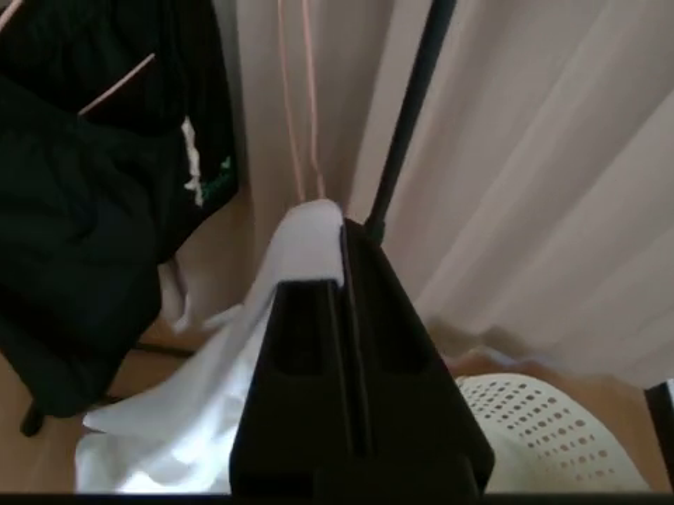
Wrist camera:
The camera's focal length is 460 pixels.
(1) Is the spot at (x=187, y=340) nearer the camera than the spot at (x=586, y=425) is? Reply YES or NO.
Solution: NO
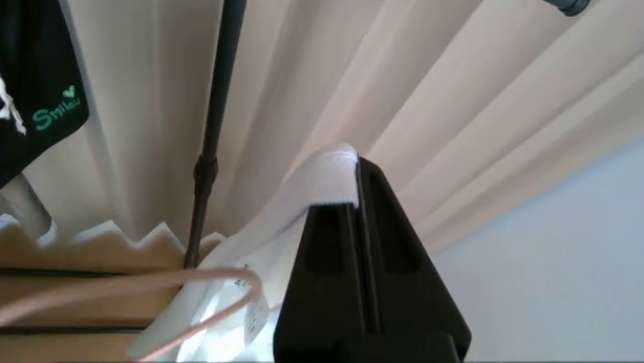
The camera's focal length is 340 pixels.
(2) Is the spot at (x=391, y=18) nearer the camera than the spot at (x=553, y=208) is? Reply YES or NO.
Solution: YES
